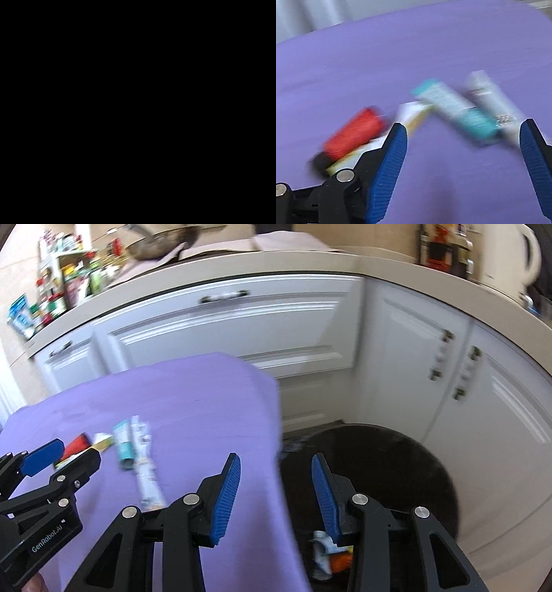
Query: What's the extra depth of the purple tablecloth at (301, 87) beyond the white tube at (493, 102)? Round it.
Result: approximately 9 cm
Query: What is the distance between the purple tablecloth at (301, 87) and the yellow-and-white packet at (414, 116), measured point to point? Round it.
Result: approximately 16 cm
Query: Estimate how far from the lens the red bottle at (355, 132) is. Round it.
Result: approximately 18 cm
